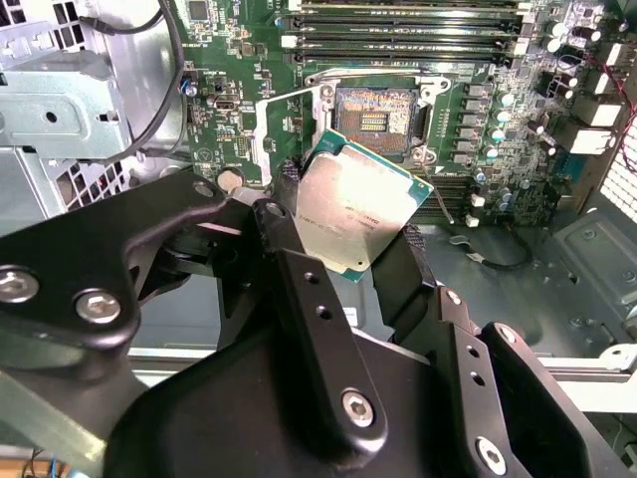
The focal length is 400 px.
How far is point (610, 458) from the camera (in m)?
0.083
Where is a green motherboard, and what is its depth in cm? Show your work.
Location: (490, 99)
Endpoints: (188, 113), (620, 113)
Span in pixels = 620 − 188 = 432 px
Actual span ≈ 29.9 cm
Distance from the camera = focal length × actual span ÷ span in pixels = 400 × 29.9 ÷ 432 = 27.7 cm
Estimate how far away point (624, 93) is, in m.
0.257
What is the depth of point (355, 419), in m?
0.061
